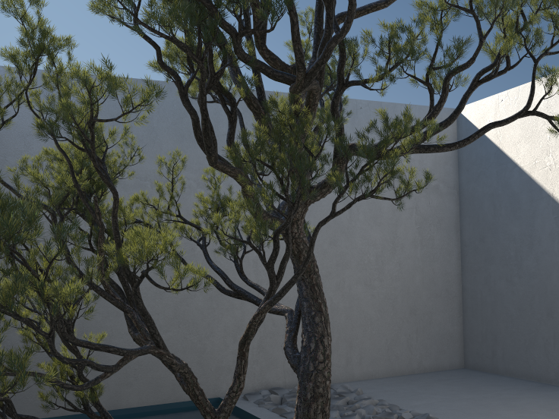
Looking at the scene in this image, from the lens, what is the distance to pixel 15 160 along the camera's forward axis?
5.42 metres

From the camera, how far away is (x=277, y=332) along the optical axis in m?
6.12

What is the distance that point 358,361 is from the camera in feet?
21.1

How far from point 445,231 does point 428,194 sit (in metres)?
0.43

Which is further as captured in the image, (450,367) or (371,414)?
(450,367)

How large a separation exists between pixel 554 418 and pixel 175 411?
3.02 meters

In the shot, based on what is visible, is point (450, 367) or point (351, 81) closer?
point (351, 81)

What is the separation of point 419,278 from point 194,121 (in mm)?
4536

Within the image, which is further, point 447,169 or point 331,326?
point 447,169

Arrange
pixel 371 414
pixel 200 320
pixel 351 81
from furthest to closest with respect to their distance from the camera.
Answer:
pixel 200 320 → pixel 371 414 → pixel 351 81

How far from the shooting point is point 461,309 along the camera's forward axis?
6.95 m

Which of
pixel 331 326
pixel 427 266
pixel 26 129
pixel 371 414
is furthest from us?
pixel 427 266

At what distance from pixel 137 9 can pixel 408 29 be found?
1.02 metres

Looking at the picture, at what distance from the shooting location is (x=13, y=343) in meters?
5.27

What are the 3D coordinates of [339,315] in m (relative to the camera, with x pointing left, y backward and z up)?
(-0.58, -6.39, -1.02)

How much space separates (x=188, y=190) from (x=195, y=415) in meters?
1.92

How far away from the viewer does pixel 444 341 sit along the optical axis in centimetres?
683

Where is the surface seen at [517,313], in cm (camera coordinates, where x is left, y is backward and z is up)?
(-226, -619, -98)

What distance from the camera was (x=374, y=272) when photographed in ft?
21.6

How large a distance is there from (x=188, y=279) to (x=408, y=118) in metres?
3.87

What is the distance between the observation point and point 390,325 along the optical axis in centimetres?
659

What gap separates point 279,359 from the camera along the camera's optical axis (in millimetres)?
6108

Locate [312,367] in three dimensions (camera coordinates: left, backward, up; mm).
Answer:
(-147, -2968, -710)
